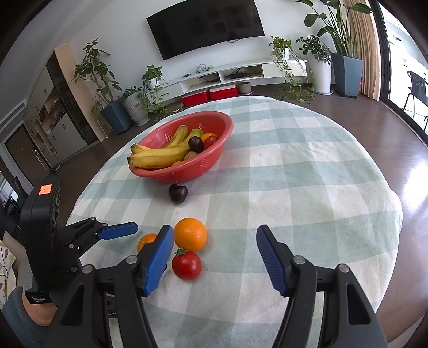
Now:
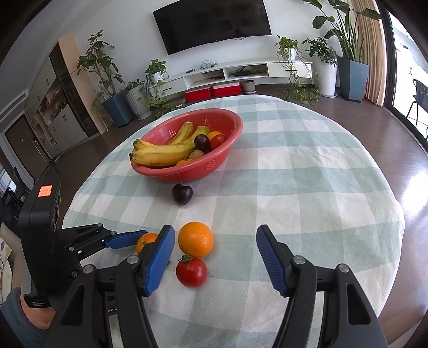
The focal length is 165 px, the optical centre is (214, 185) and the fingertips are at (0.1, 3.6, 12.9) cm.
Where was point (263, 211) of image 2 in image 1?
[255, 206]
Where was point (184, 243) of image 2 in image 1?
[179, 238]
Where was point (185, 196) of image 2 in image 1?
[180, 195]
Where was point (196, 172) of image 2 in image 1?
[190, 172]
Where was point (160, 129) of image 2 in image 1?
[156, 134]
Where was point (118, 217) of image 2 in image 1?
[118, 219]
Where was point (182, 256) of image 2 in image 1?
[177, 250]
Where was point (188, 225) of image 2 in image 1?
[182, 221]
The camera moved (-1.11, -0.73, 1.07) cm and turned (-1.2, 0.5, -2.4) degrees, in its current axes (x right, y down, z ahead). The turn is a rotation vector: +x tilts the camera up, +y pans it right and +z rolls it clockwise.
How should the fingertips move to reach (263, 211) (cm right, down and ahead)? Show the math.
Match in image 1: (255, 206)
Lens distortion: too large to triangulate
Depth by eye ~ 19.0 cm
Right of the camera ~ 5.9 cm
Down from the camera ~ 3.1 cm
Offset = (right, down, depth) - fingertips = (5.9, 3.1, 19.0) - (0.1, 3.6, 12.9) = (5.8, -0.5, 6.1) cm
Between the fingers? no
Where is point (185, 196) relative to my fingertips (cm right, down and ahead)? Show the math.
Match in image 1: (180, 195)
Lens distortion: small
Without the rotation = (180, 195) rotated by (1.2, -0.5, 2.4) degrees = (178, 190)
Shift in x = 178 - 185 = -7 px, too small to triangulate
Depth by eye ~ 21.6 cm
Right of the camera = (x - centre x) * depth / focal length = (185 - 214) * 21.6 / 165 = -3.8 cm
Down from the camera = (y - centre y) * depth / focal length = (196 - 185) * 21.6 / 165 = 1.4 cm
Offset = (right, down, depth) - fingertips = (-3.8, 1.4, 21.6) - (0.1, 3.6, 12.9) = (-3.9, -2.2, 8.7) cm
Between the fingers? no
